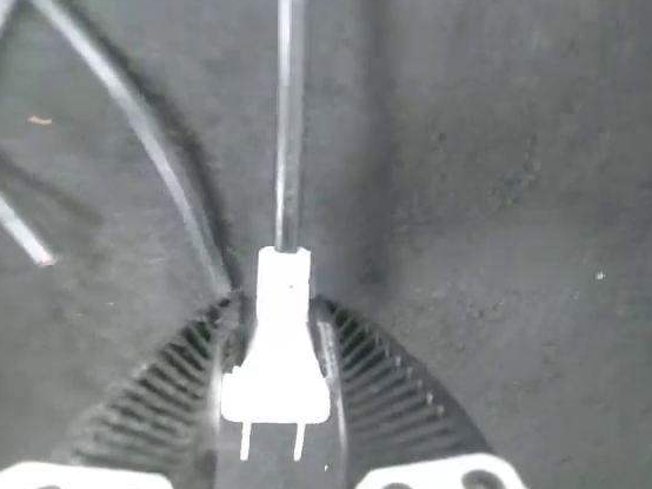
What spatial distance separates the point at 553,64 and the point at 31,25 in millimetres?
123

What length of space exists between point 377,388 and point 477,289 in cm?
6.1

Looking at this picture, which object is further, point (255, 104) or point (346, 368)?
point (255, 104)

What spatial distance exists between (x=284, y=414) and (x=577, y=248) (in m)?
0.087

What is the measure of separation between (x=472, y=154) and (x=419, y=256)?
0.030 meters

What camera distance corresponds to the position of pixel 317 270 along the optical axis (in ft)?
0.484

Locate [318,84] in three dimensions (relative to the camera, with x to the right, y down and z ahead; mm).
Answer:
(-2, -38, 128)

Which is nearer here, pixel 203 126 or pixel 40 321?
pixel 203 126

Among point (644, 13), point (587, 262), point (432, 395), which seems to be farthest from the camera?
point (587, 262)

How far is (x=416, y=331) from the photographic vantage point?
0.154 metres

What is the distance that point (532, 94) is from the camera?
0.420ft

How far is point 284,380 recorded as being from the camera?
11.4cm

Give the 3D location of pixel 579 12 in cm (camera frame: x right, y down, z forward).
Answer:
(5.6, -5.2, 12.1)

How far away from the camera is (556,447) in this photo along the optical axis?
16.8cm

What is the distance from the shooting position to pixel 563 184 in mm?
136

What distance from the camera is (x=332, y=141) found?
133 millimetres

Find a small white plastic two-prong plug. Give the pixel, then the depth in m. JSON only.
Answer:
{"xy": [277, 370], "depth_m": 0.113}

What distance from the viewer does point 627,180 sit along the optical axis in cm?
13.5

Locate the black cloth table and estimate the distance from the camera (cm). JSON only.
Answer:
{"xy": [527, 140], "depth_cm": 13.2}
